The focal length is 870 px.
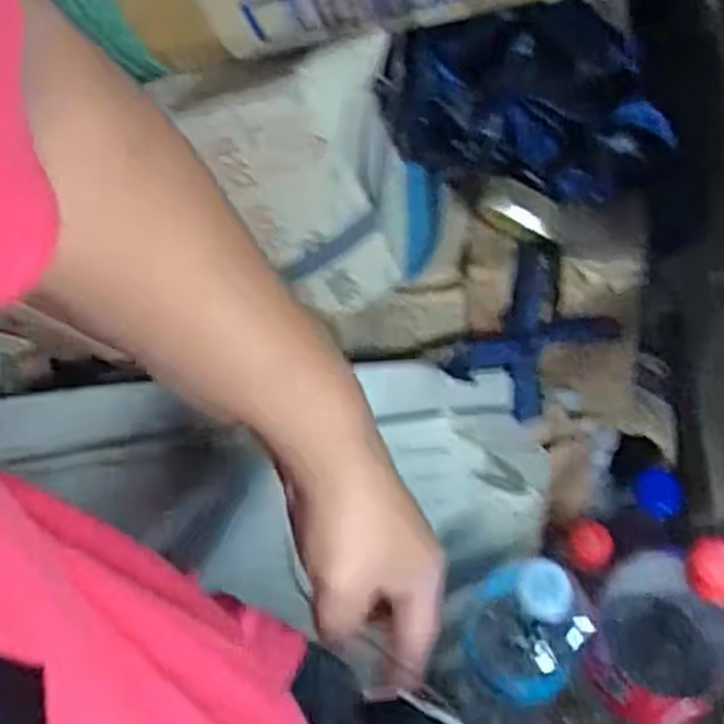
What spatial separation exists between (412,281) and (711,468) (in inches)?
10.88

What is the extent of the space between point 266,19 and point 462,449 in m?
0.31

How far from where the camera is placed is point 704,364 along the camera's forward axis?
649 mm

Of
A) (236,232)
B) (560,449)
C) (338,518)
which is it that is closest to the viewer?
(236,232)

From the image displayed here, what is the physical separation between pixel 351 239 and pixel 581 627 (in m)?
0.29

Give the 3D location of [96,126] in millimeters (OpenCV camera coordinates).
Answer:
(-89, -79, 293)

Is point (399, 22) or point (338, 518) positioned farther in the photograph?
point (399, 22)

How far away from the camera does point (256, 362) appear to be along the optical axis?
34.0 centimetres

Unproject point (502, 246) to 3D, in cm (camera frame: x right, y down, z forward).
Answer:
(8.7, -7.1, 53.0)

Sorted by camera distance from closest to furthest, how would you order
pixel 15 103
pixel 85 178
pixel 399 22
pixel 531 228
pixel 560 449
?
pixel 15 103
pixel 85 178
pixel 399 22
pixel 531 228
pixel 560 449

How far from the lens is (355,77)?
17.15 inches

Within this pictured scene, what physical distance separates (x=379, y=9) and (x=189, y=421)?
0.942ft

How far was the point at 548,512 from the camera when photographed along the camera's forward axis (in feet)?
2.14

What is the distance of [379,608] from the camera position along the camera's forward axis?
0.41m

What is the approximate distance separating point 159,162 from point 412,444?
32.7cm

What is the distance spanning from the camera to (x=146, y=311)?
12.59 inches

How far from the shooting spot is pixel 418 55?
474 millimetres

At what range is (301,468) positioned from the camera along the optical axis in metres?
0.36

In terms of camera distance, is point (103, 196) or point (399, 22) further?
point (399, 22)

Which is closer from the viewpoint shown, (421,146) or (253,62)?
(253,62)

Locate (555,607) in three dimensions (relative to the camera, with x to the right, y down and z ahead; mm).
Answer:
(118, 148, 536)

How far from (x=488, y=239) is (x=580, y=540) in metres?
0.23

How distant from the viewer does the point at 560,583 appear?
0.54m
